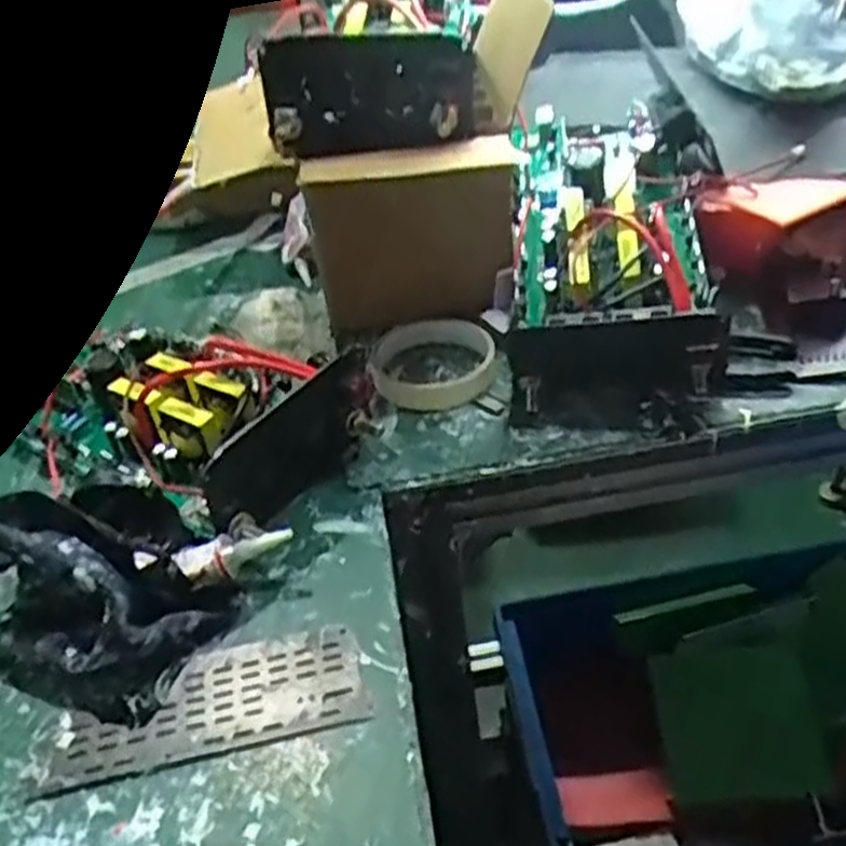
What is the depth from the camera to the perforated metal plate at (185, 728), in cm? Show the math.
Opposite edges: (40, 778), (370, 696)
True span across the view ≈ 16.2 cm
Span in pixels = √((370 - 40)² + (778 - 696)²) = 340 px
Focal length ≈ 860 px
Distance from the camera = focal length · true span / span in pixels = 860 · 16.2 / 340 = 41.0 cm
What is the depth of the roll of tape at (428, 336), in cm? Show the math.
Opposite edges: (368, 363), (496, 363)
True span across the view ≈ 8.9 cm
Span in pixels = 496 - 368 = 128 px
Distance from the camera = focal length · true span / span in pixels = 860 · 8.9 / 128 = 59.8 cm
